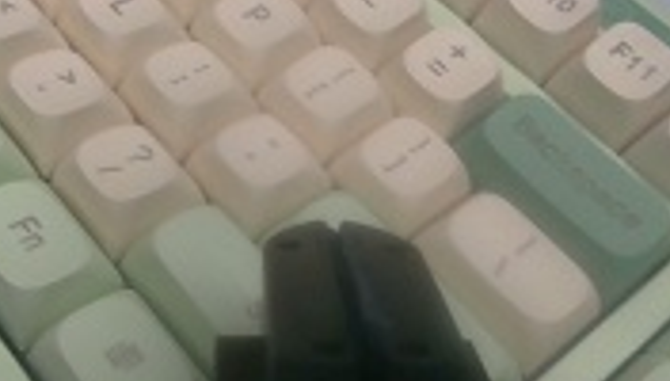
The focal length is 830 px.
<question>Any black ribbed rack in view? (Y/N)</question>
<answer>N</answer>
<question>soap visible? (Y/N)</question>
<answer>N</answer>
